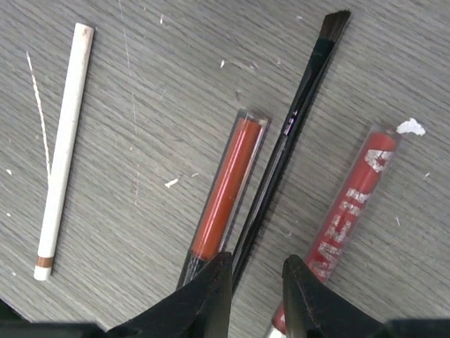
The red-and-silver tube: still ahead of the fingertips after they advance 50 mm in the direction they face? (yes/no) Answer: no
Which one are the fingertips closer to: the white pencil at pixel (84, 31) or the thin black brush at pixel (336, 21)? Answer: thin black brush
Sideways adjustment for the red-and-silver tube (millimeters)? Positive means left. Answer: -45
